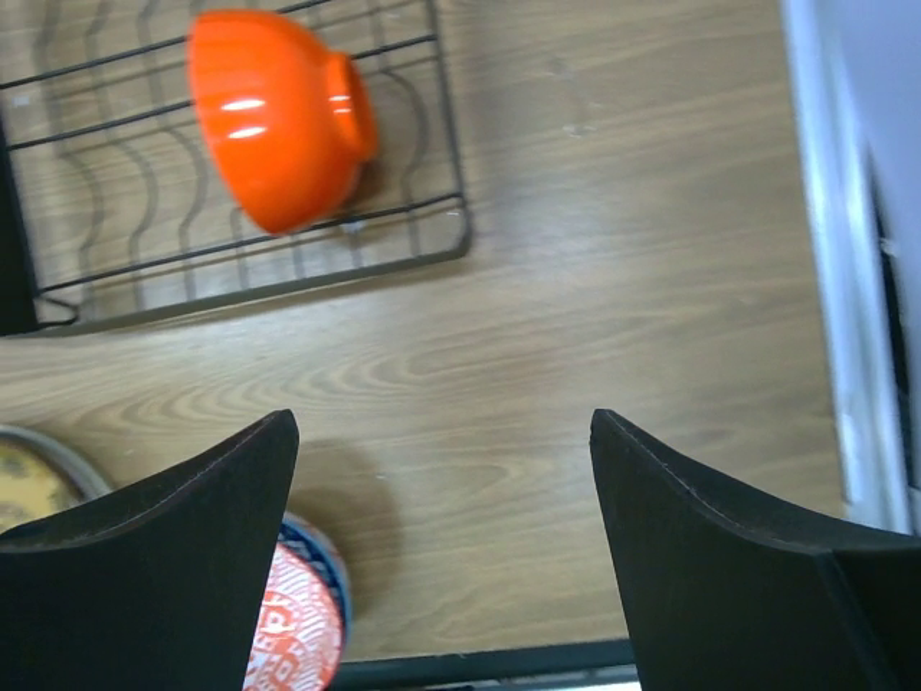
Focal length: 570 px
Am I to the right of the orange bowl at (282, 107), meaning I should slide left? Yes
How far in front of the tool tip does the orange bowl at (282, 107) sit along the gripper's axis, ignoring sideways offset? Around 16.3 centimetres
